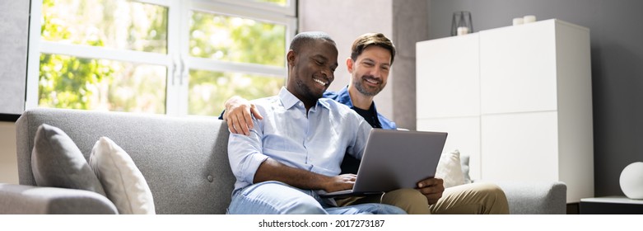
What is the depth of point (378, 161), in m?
2.03
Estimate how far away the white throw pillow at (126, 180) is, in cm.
179.2
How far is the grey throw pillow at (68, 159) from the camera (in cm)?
167.3
